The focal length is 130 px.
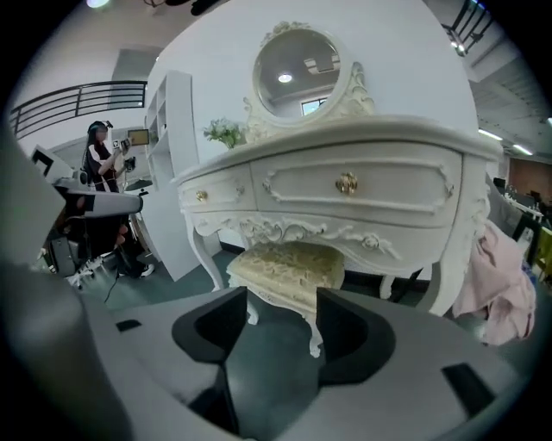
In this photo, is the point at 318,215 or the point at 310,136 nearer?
the point at 310,136

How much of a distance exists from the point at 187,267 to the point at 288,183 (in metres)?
1.292

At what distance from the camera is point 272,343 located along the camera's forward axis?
493 millimetres

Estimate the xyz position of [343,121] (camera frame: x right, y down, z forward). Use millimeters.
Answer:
(87, -133, 134)

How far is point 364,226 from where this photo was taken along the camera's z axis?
0.181m

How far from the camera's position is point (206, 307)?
2.49 inches

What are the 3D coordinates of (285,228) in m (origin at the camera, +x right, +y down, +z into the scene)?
(0.017, 0.012, 0.282)

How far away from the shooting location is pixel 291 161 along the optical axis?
0.707 feet

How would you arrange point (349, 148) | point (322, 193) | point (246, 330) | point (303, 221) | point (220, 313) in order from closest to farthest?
point (220, 313)
point (349, 148)
point (322, 193)
point (303, 221)
point (246, 330)

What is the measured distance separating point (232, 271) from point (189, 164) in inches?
40.21

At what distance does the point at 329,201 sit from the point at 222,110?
966 millimetres

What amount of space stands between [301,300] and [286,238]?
166mm

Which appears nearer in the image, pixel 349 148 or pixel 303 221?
pixel 349 148

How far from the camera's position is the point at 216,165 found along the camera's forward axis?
309 mm

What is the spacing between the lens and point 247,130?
628 mm

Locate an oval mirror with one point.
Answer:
(297, 65)

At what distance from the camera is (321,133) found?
0.521 ft

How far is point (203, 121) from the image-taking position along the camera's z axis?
79.4 centimetres
